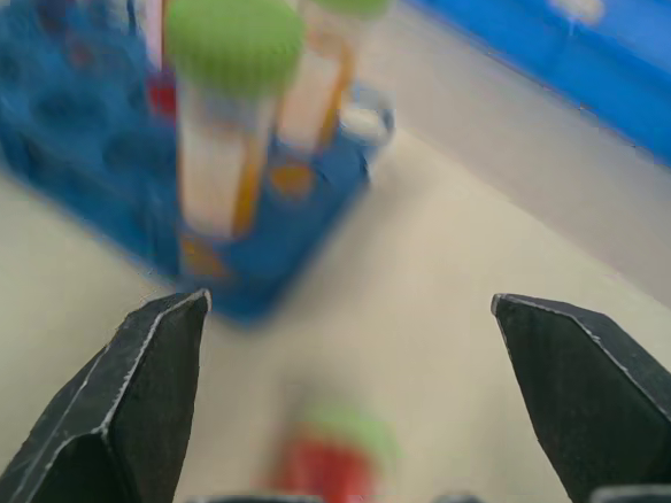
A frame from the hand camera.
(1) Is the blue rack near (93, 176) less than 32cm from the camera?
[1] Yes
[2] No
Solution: 1
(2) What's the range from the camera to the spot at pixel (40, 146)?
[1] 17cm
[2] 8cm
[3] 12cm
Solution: 1
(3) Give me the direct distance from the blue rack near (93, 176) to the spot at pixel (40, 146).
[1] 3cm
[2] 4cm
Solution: 1
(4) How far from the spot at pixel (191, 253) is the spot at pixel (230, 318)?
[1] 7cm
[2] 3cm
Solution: 2
